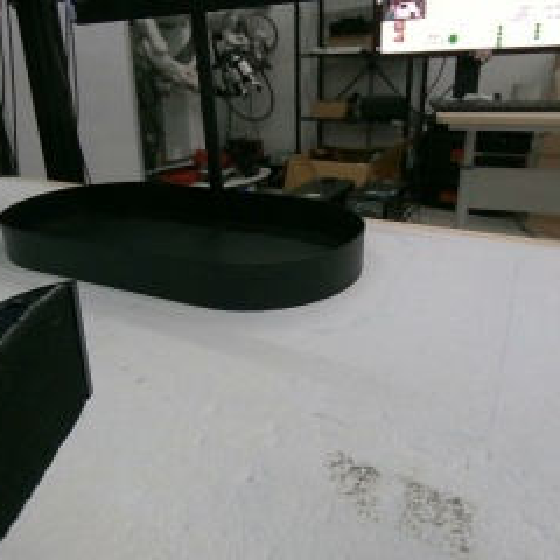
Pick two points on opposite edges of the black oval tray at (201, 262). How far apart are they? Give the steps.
Real size ≈ 25.0 cm
Opposite edges: (4, 229), (359, 262)
Apparent size = √((359 - 4)² + (262 - 229)²) = 357 px
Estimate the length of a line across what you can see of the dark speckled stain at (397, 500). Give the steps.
Real size ≈ 4.9 cm
Opposite edges: (329, 472), (473, 533)
Apparent size = √((473 - 329)² + (533 - 472)²) = 156 px
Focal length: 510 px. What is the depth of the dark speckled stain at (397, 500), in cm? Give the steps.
Distance = focal length · real size / apparent size = 510 · 4.9 / 156 = 16.0 cm
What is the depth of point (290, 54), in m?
3.294
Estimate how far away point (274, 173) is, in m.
3.301
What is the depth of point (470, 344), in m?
0.259
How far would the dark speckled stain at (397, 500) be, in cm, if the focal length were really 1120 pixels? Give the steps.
Distance = focal length · real size / apparent size = 1120 · 4.9 / 156 = 35.2 cm
